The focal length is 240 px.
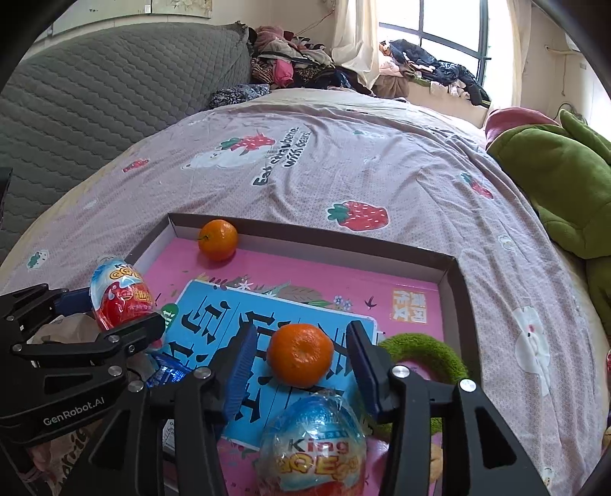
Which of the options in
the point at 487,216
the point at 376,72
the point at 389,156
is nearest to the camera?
the point at 487,216

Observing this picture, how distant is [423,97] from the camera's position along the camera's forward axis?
67.69 inches

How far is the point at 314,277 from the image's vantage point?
0.658 feet

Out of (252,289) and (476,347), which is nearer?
(476,347)

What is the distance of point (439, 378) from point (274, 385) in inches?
4.42

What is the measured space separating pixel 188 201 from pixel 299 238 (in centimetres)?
18.1

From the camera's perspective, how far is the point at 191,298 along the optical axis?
7.31 inches

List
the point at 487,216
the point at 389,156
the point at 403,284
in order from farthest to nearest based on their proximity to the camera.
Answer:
the point at 389,156
the point at 487,216
the point at 403,284

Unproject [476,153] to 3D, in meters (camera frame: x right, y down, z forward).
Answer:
(0.414, -0.272, 0.395)

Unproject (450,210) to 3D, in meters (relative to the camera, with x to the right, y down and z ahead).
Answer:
(0.207, -0.080, 0.275)

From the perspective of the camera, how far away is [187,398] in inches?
2.40

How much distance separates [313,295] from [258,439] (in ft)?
0.385

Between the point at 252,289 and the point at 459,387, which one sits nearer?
the point at 459,387

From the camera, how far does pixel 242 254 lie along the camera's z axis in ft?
0.719

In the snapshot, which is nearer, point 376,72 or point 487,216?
point 487,216

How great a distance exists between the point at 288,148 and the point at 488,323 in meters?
0.402

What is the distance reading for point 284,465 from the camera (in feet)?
0.238

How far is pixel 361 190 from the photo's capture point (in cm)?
30.0

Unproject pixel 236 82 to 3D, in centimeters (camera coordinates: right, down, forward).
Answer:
(-39.8, -110.1, 103.5)

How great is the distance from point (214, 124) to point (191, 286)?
54.1cm

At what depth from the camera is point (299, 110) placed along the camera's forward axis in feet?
1.919

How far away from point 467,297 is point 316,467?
0.514 ft

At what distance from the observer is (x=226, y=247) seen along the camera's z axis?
20.1 cm
